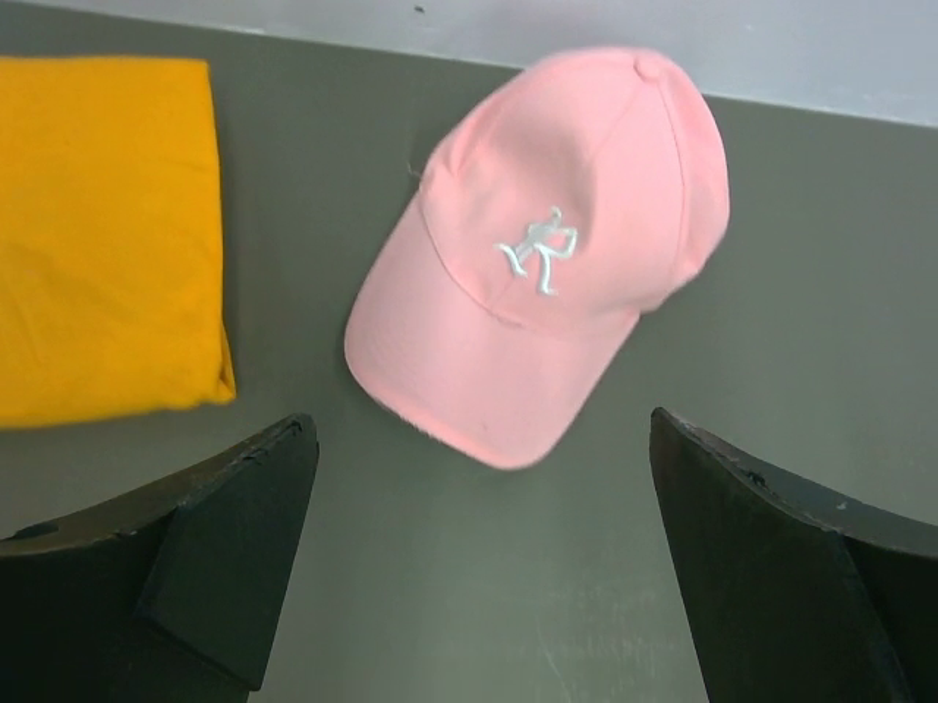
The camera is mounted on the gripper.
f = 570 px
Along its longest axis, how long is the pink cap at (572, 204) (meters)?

Roughly 0.238 meters

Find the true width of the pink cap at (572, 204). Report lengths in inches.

Roughly 6.5 inches

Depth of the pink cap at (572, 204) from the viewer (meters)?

Roughly 0.290 meters

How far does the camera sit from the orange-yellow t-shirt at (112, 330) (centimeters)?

Roughly 28.6 centimeters

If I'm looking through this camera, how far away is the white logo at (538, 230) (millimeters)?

Roughly 301 millimeters

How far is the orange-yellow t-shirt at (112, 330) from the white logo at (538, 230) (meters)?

Roughly 0.223 meters

